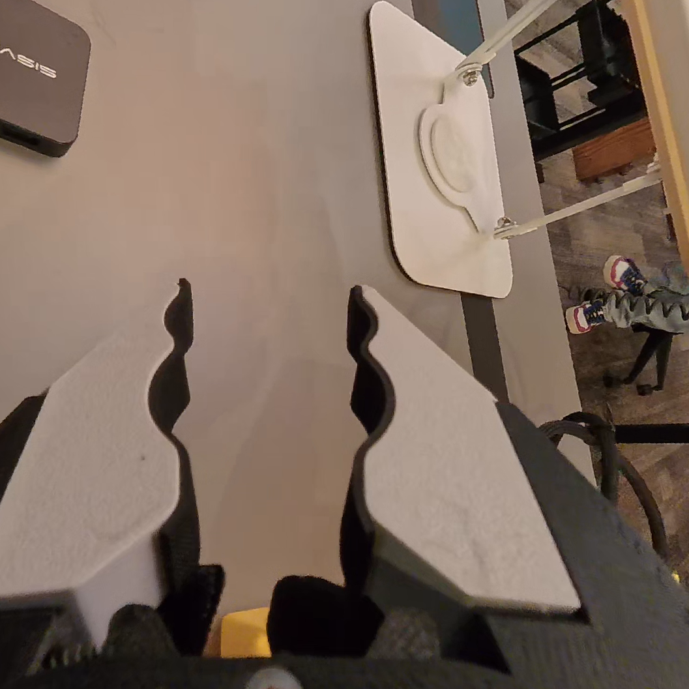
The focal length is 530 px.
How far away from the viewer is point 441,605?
0.219 ft

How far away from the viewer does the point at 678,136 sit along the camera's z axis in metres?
0.309

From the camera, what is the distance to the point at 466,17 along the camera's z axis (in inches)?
20.62

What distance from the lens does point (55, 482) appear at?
71 millimetres

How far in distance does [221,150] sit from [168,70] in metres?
0.048

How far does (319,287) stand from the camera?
1.057 ft

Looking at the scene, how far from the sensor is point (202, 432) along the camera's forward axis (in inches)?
9.76

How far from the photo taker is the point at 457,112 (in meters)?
0.467

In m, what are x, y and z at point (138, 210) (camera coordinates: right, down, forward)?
(-0.101, -0.065, 0.240)

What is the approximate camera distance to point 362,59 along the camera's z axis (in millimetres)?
391

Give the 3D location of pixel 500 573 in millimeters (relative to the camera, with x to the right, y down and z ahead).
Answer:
(18, 28, 69)

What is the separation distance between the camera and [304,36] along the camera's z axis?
1.140ft

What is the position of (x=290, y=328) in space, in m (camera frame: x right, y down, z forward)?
(-0.034, -0.010, 0.300)
